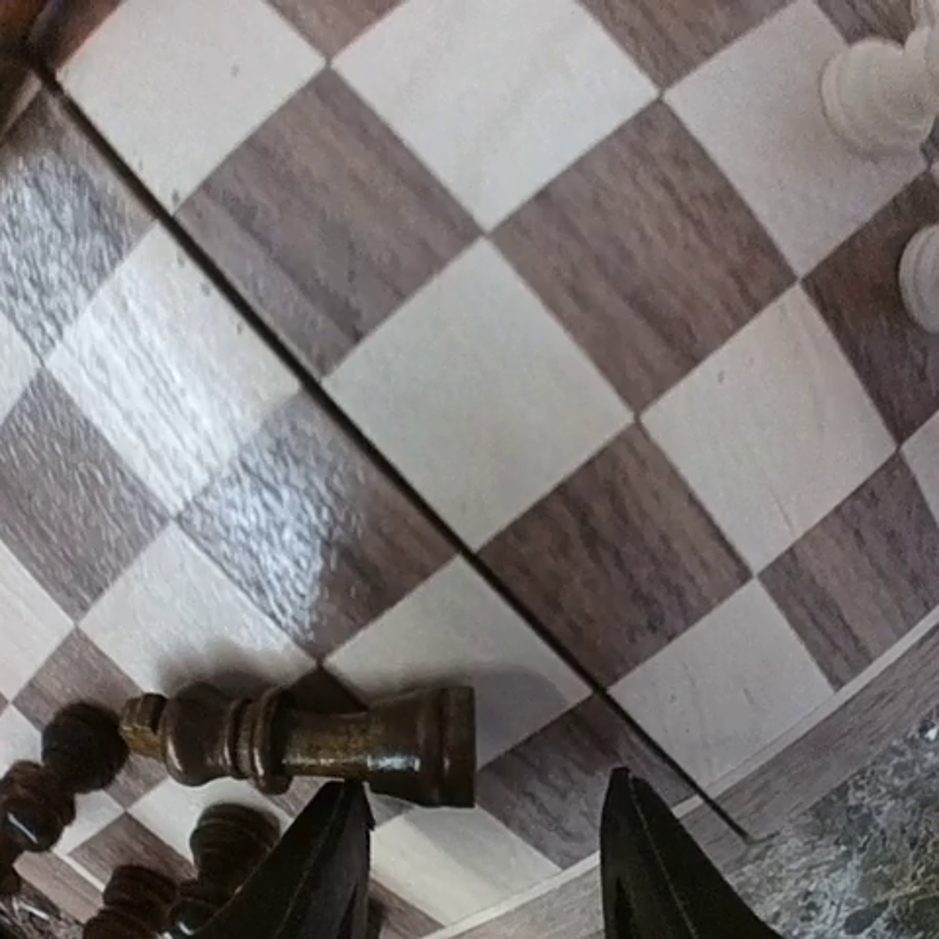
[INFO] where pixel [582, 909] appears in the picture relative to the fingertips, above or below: below
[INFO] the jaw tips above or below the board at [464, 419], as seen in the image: below
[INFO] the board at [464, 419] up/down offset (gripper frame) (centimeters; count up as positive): 5.6
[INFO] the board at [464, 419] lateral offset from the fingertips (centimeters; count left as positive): 0.3
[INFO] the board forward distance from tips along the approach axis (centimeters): 1.8
